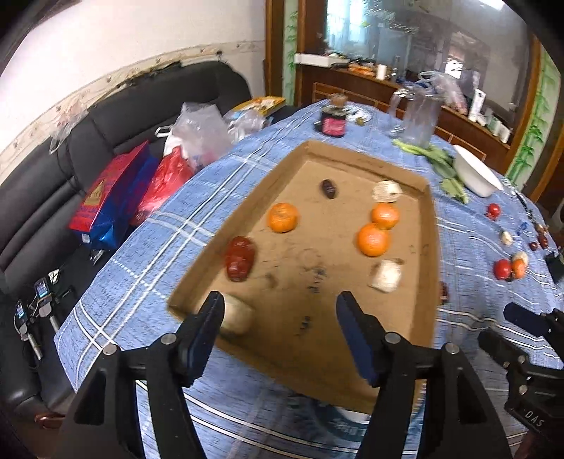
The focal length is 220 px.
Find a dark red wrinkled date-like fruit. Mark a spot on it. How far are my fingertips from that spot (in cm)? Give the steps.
Where the fingertips would meet: pixel (280, 294), depth ≈ 13.1 cm
Dark red wrinkled date-like fruit: pixel (241, 258), depth ≈ 18.9 cm
Forward = object depth − fingertip depth = 18.9 − 13.1 = 5.8 cm
Right of the fingertips ≈ -3.5 cm
Down from the fingertips ≈ -1.6 cm
Distance = √(forward² + right² + down²) = √(5.8² + (-3.5)² + (-1.6)²) = 7.0 cm
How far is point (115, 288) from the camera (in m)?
0.17
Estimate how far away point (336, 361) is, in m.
0.15
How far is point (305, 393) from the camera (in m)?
0.11
